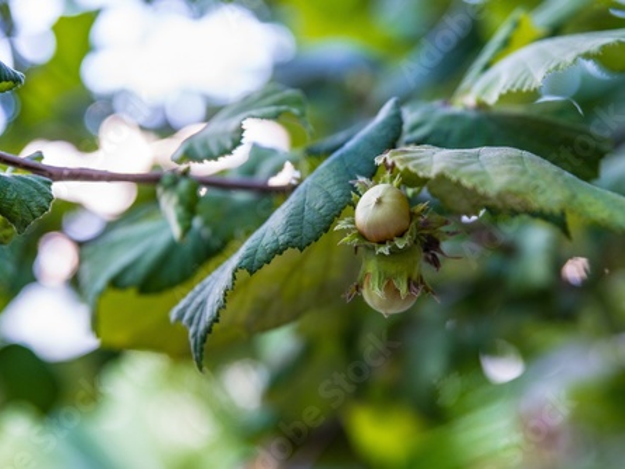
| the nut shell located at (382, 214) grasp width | 0.6 inches. |
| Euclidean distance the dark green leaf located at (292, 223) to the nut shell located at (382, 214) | 1.1 inches. |
